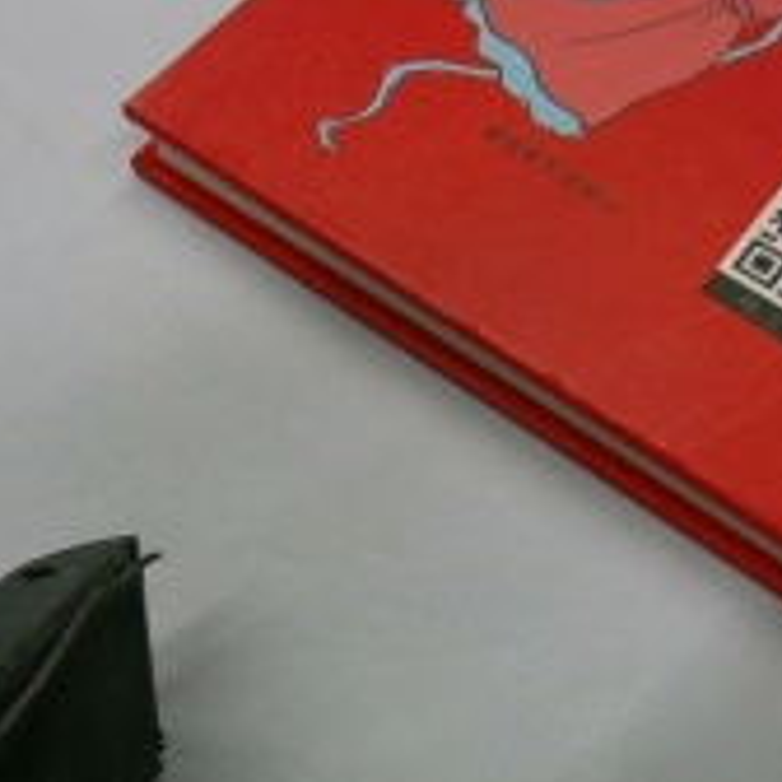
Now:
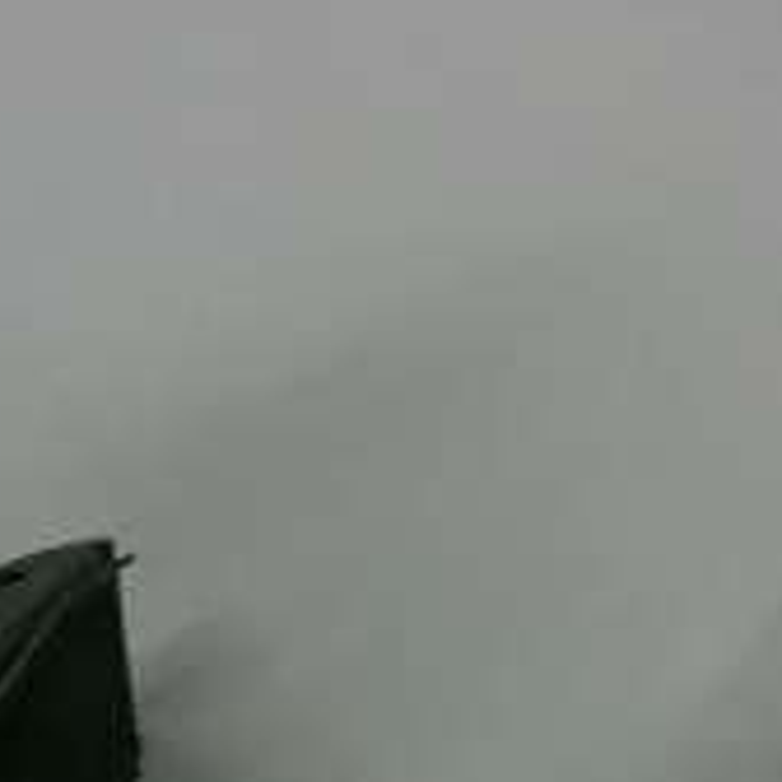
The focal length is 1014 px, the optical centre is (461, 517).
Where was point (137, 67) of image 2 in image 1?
out of view
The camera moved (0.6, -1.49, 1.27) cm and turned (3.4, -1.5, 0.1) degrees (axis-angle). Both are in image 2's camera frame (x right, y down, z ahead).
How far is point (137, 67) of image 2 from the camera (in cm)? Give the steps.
Same point in image 1: out of view, so can't triangulate
Estimated depth ≈ 14.8 cm
